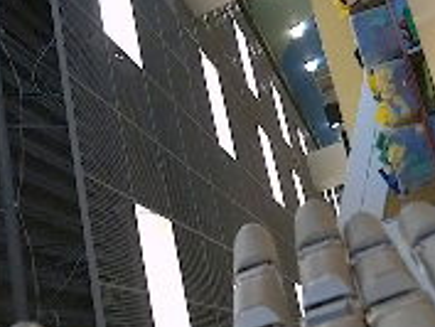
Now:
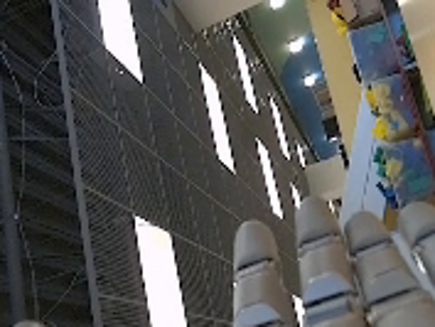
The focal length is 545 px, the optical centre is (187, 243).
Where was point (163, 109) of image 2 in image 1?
[163, 95]
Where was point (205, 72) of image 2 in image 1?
[205, 57]
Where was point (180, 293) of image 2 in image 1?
[181, 279]
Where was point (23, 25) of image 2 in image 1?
[21, 11]
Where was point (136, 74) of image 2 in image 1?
[135, 60]
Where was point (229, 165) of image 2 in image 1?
[229, 150]
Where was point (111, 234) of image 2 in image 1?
[112, 222]
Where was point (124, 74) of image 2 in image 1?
[123, 60]
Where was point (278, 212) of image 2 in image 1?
[279, 197]
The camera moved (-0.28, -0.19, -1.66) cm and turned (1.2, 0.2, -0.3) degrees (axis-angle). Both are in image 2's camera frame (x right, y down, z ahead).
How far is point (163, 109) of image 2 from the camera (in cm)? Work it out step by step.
In image 1: (163, 95)
Lens distortion: small, but non-square pixels can throw off triangulation
Estimated depth ≈ 393.7 cm
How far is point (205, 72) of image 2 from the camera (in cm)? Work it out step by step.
In image 1: (205, 57)
Lens distortion: small, but non-square pixels can throw off triangulation
Estimated depth ≈ 454.9 cm
